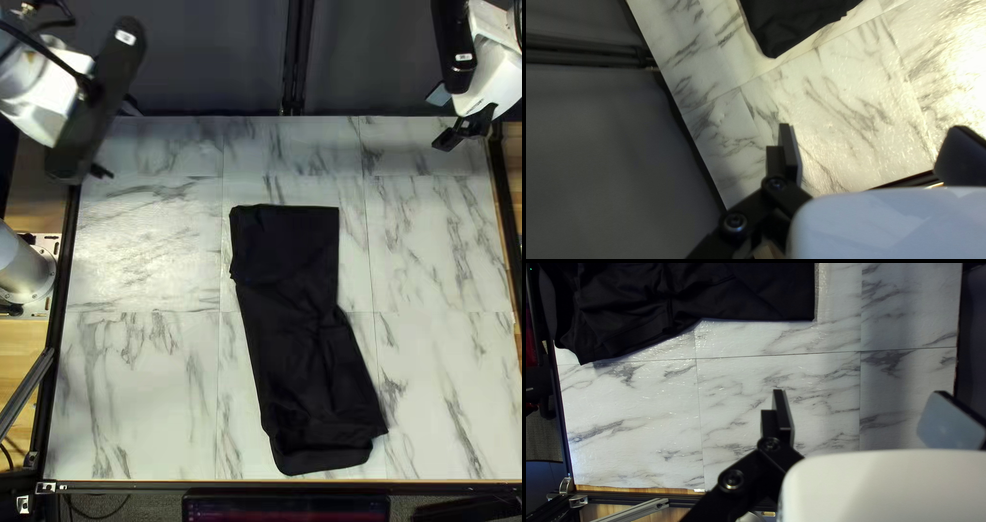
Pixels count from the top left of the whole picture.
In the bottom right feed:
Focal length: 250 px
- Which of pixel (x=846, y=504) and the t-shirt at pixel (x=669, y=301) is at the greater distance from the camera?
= t-shirt at pixel (x=669, y=301)
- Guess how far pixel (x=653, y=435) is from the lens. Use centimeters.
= 52.6
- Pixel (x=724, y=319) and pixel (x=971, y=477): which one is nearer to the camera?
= pixel (x=971, y=477)
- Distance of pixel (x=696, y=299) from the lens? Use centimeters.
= 46.4
